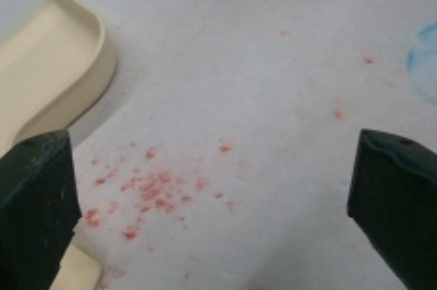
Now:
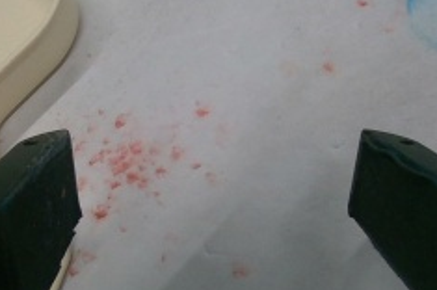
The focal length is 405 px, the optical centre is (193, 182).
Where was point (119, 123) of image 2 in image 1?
[150, 155]
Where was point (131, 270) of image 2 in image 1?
[157, 286]
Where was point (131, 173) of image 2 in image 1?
[159, 199]
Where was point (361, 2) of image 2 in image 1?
[367, 60]
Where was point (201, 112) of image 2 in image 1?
[224, 148]
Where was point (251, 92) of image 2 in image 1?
[270, 132]
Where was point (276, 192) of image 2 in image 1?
[290, 221]
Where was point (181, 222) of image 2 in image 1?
[204, 244]
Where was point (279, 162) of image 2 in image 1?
[293, 195]
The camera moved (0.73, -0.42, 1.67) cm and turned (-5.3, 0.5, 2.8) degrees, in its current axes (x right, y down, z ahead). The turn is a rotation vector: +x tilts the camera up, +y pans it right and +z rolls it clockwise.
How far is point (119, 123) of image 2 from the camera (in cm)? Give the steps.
In image 1: (150, 155)
Lens distortion: small
Corrected for the turn = (150, 155) rotated by (5.3, -0.5, -2.8) degrees = (144, 119)
Shift in x = 144 - 119 = 25 px
Pixels from centre = 144 - 193 = -49 px
Depth = (focal length * move right - pixels from centre * move ahead) / shift = (405 * 0.73 - (-49) * 1.67) / 25 = (295.65 - (-81.83)) / 25 = 377.48 / 25 = 15.1 cm
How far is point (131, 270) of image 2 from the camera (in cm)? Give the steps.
In image 1: (157, 286)
Lens distortion: small
Corrected for the turn = (157, 286) rotated by (5.3, -0.5, -2.8) degrees = (158, 249)
Shift in x = 158 - 131 = 27 px
Pixels from centre = 158 - 193 = -35 px
Depth = (focal length * move right - pixels from centre * move ahead) / shift = (405 * 0.73 - (-35) * 1.67) / 27 = (295.65 - (-58.45)) / 27 = 354.1 / 27 = 13.1 cm
